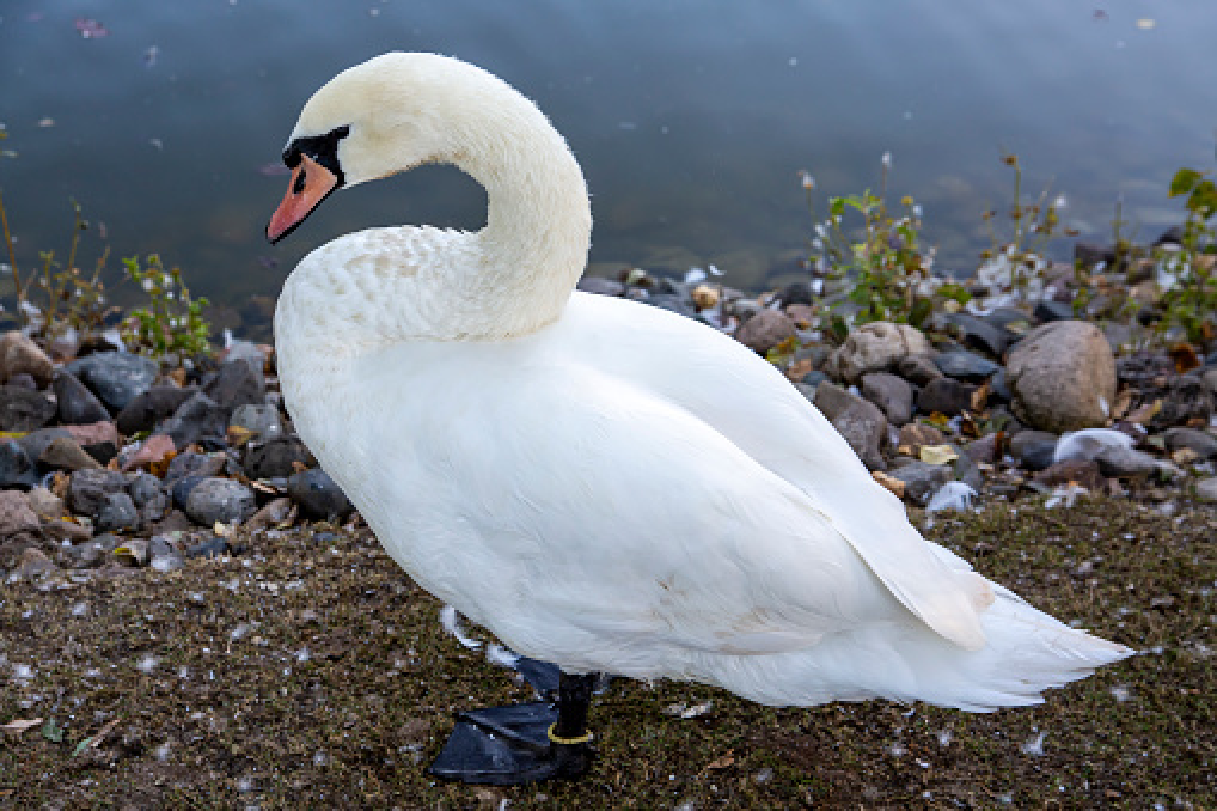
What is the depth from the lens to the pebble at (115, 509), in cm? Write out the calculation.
Edge pixels: (94, 516), (140, 516)
Physical size across the line of sight: about 17.5 cm
Size in pixels = 140 - 94 = 46 px
Focal length: about 1190 px
Distance from the camera = focal length * physical size / size in pixels = 1190 * 17.5 / 46 = 452.7 cm
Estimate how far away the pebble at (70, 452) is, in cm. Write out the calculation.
Edge pixels: (39, 461), (98, 461)
Physical size across the line of sight: about 24.4 cm
Size in pixels = 98 - 39 = 59 px
Distance from the camera = focal length * physical size / size in pixels = 1190 * 24.4 / 59 = 492.1 cm
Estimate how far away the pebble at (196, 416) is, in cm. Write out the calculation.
Edge pixels: (176, 447), (219, 404)
Physical size across the line of sight: about 26.4 cm
Size in pixels = sqrt((219 - 176)^2 + (447 - 404)^2) = 61 px
Distance from the camera = focal length * physical size / size in pixels = 1190 * 26.4 / 61 = 515.0 cm
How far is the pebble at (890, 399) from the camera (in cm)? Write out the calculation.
Edge pixels: (864, 374), (910, 421)
Physical size across the line of sight: about 29.3 cm
Size in pixels = sqrt((910 - 864)^2 + (421 - 374)^2) = 66 px
Distance from the camera = focal length * physical size / size in pixels = 1190 * 29.3 / 66 = 528.3 cm
